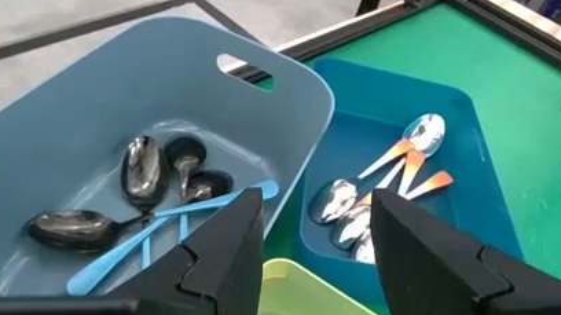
Question: Pick the one farther from the gripper's fingertips: the silver spoon at (334, 197) or the light blue bin at (29, 165)?
Answer: silver spoon

Question: Please determine whether the shiny spoon at (184, 149) exceeds 0.15 metres in straight-line distance from the gripper's fingertips.
Answer: yes

